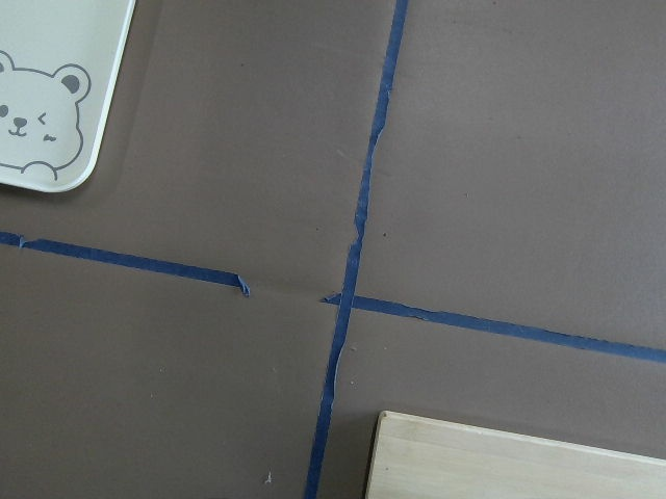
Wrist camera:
Where along the depth axis is point x=363, y=419, counting from the camera? about 381 millimeters
How far does point x=472, y=114 lie from the point of view of this shot? about 399 millimeters
Depth estimate for point x=563, y=434, please. about 378 millimeters
Work out how far point x=242, y=289 is from the camera's viewpoint. about 390 millimeters
What is the distance between the camera and point x=364, y=454? about 378 millimeters
Estimate the distance between the camera and point x=36, y=250. about 395 millimeters
